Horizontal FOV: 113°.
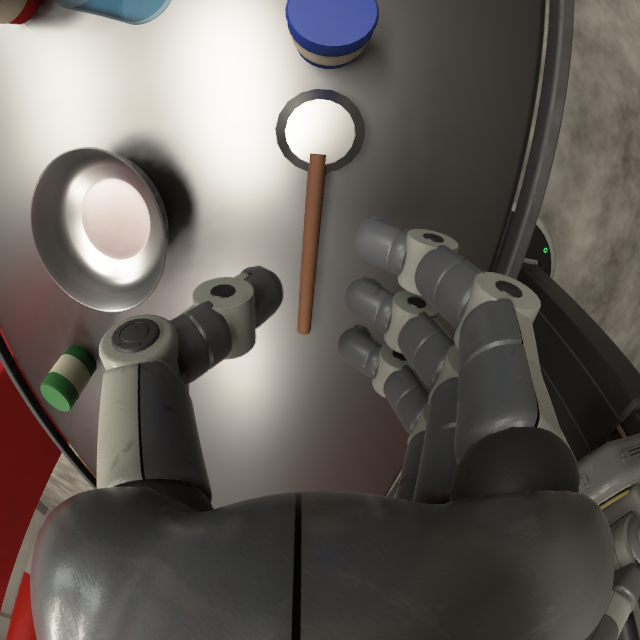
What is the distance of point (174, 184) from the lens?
0.287 meters

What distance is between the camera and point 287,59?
0.222m

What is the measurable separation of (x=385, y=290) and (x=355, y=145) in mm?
178

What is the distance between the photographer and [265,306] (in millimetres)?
139

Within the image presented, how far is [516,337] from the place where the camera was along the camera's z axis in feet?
0.217

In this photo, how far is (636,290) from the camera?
1.289 meters

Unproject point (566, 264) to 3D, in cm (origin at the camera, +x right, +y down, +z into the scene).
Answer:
(117.9, -26.5, 123.0)

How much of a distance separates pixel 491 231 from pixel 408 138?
0.137m

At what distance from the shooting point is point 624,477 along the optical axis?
0.978 feet

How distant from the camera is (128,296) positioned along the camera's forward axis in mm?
317

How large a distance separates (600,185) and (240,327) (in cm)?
167.3

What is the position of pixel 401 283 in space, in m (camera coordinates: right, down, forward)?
(0.033, -0.015, 0.129)

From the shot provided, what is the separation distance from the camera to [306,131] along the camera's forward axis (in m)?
0.246

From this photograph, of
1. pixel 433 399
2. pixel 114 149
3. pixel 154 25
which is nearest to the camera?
pixel 433 399

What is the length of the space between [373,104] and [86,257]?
0.354 metres

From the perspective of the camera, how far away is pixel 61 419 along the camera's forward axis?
53.9 centimetres

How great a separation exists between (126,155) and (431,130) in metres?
0.304

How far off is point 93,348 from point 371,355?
0.452 m

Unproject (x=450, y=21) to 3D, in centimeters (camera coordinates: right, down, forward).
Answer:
(11.9, -27.3, 19.1)

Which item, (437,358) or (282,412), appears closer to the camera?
(437,358)

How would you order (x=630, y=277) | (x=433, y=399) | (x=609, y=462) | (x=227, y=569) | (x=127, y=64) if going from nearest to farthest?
(x=227, y=569)
(x=433, y=399)
(x=127, y=64)
(x=609, y=462)
(x=630, y=277)

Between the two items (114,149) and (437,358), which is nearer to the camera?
(437,358)
